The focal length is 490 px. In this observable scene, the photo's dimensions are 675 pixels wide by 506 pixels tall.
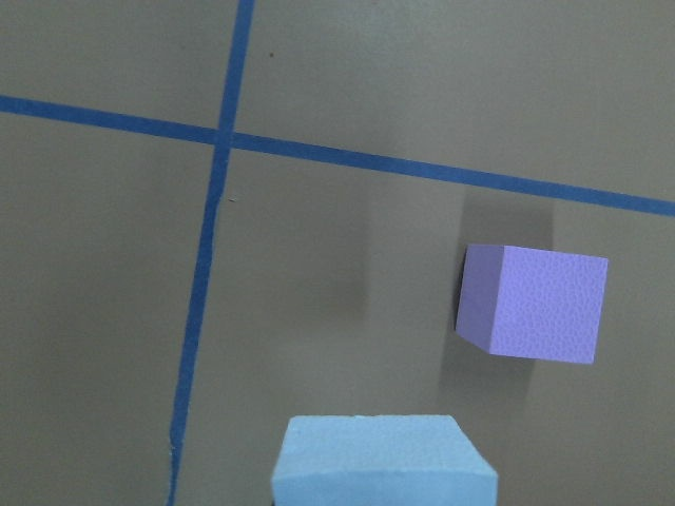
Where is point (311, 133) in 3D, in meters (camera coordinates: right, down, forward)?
(-0.017, -0.076, 0.313)

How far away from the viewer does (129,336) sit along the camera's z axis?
1.012 ft

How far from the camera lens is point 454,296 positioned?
12.85 inches

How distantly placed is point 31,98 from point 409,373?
29.5 cm

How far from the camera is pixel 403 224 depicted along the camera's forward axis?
1.053 feet

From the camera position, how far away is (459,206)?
32.4 centimetres

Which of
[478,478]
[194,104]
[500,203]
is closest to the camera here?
[478,478]

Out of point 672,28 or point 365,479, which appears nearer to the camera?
point 365,479

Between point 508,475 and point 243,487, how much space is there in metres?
0.182

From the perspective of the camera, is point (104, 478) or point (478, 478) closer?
point (478, 478)

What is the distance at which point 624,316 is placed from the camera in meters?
0.338

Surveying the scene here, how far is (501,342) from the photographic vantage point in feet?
0.876

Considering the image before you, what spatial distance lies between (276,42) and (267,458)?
0.884 feet

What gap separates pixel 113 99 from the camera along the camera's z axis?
0.986 feet

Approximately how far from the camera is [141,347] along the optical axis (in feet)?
1.015

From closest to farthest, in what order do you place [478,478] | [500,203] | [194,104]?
1. [478,478]
2. [194,104]
3. [500,203]

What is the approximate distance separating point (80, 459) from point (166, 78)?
0.247 metres

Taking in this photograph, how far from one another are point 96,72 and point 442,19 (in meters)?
0.221

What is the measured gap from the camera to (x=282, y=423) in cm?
32.0

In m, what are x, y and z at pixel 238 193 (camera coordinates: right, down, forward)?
(-0.063, -0.037, 0.311)

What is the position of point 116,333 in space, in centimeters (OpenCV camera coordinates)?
(-14.0, 5.2, 30.7)

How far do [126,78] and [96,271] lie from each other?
4.78 inches
